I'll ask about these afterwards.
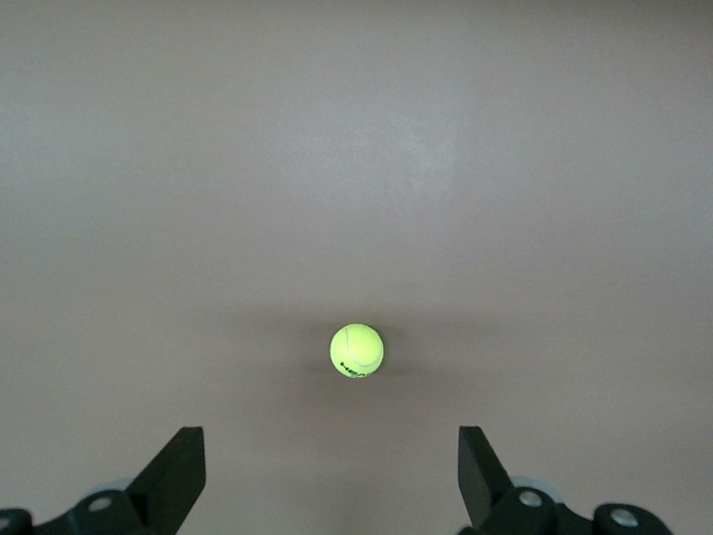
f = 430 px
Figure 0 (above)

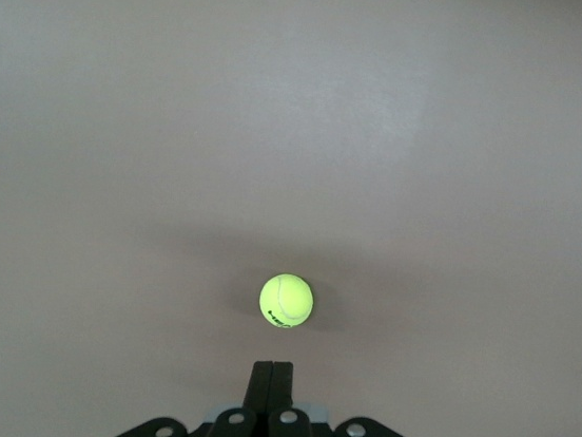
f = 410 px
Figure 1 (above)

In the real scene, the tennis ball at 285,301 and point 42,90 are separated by 41.2cm, point to point.
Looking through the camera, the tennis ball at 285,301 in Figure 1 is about 47.0cm away.
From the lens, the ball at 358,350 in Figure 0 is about 50.2cm away.
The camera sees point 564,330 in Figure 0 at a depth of 55.5cm.
